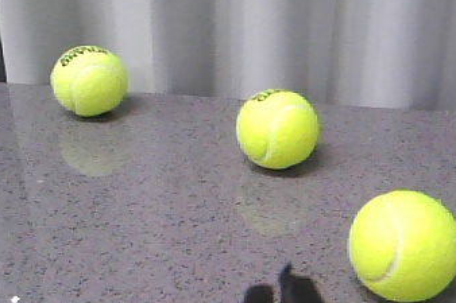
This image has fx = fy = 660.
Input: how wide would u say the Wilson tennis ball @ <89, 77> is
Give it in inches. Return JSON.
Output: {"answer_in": 2.6}
